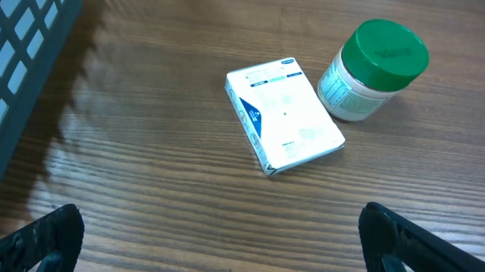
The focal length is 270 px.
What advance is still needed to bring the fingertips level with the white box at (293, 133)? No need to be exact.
Roughly 6 in.

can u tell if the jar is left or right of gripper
Right.

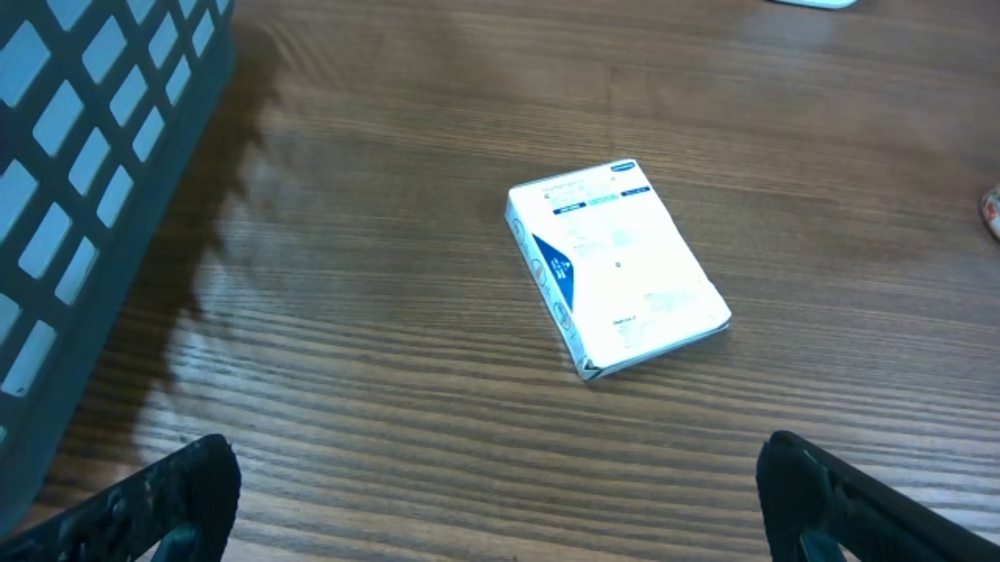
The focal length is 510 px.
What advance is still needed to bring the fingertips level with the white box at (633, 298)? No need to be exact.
Roughly 6 in.

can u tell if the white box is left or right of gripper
Right.

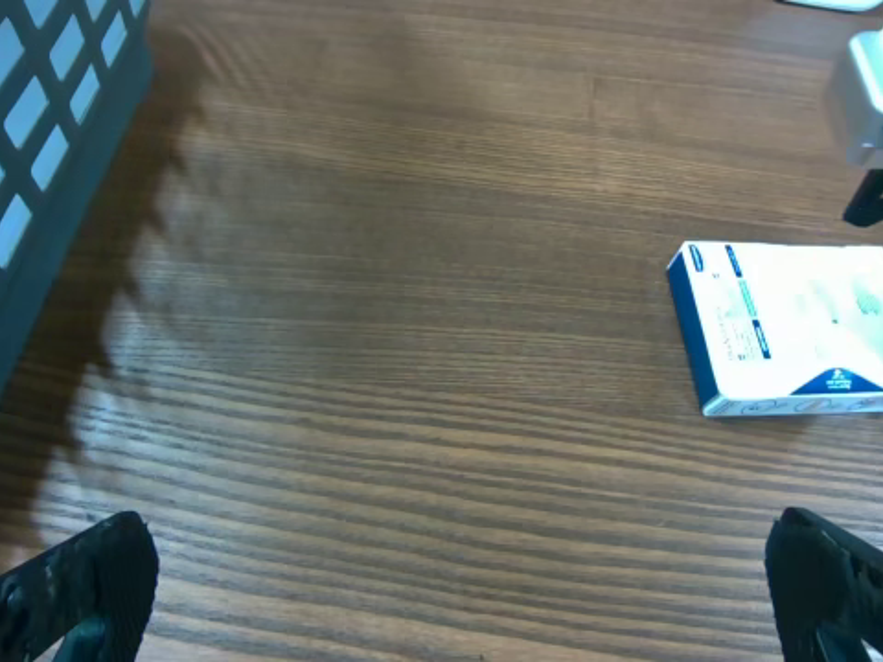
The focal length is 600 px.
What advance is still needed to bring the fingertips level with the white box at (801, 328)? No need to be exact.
Roughly 7 in.

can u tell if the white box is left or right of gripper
Right.

